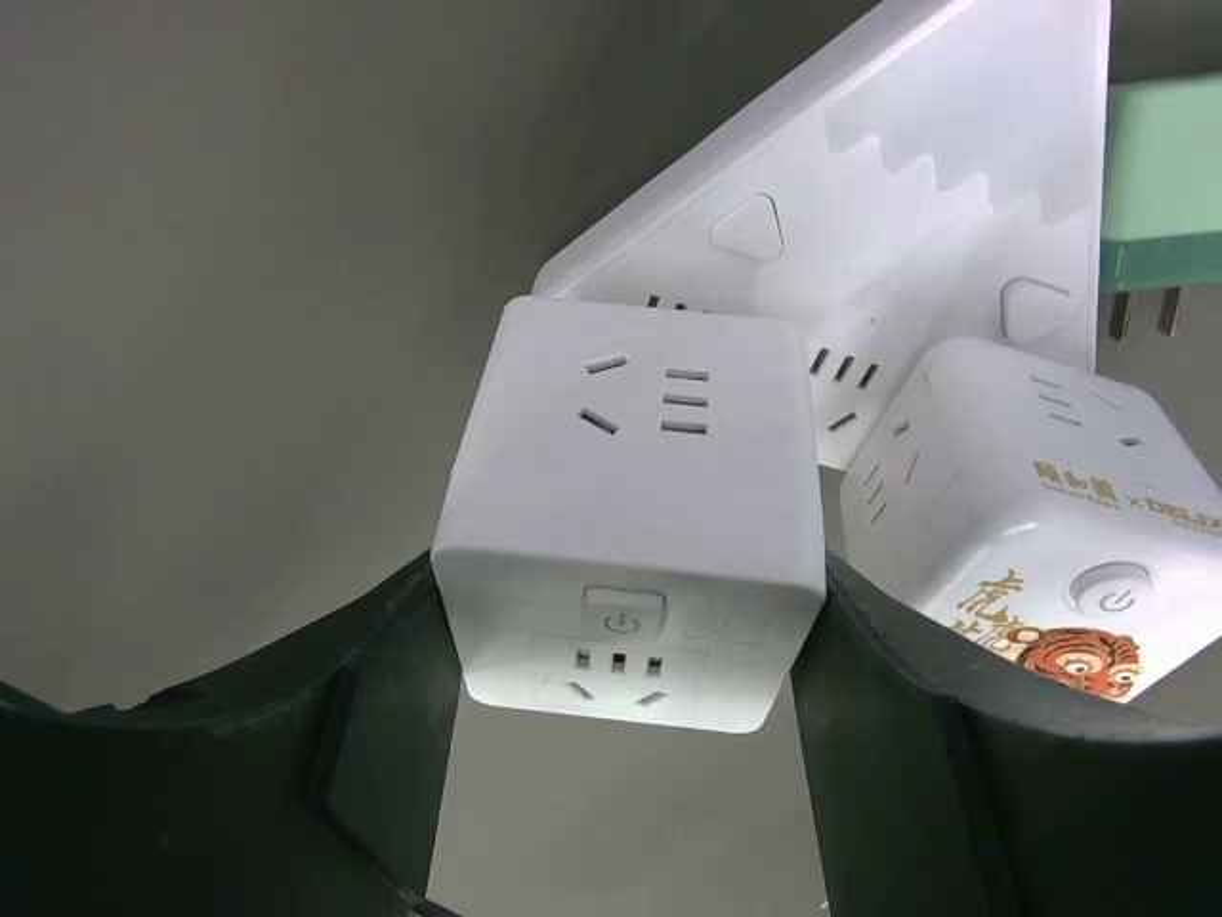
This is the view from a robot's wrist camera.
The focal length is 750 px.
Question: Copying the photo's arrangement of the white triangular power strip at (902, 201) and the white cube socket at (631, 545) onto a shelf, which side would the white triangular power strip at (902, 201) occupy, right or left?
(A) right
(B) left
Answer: A

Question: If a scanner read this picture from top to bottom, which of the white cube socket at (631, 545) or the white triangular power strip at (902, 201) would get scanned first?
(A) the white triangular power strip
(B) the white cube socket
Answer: A

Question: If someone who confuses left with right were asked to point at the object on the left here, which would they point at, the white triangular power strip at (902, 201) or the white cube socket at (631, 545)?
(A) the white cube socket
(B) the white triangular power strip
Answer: B

